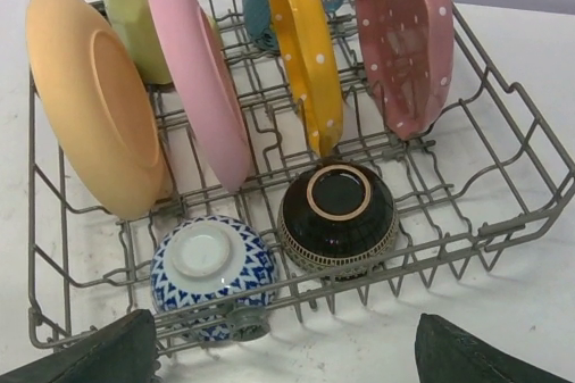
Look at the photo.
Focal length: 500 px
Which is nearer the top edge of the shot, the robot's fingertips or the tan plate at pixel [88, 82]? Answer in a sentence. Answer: The tan plate at pixel [88, 82] is nearer the top of the shot than the robot's fingertips.
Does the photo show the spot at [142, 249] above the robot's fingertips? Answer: Yes.
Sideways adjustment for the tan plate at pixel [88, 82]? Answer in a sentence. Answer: Laterally, the tan plate at pixel [88, 82] lies away from the gripper tips by 14.8 centimetres to the left.
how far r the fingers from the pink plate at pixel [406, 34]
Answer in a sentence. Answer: The distance separating the pink plate at pixel [406, 34] from the fingertips is 38.9 centimetres.
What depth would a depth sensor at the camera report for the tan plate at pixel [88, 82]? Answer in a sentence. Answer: The distance between the lens and the tan plate at pixel [88, 82] is 36.0 centimetres.
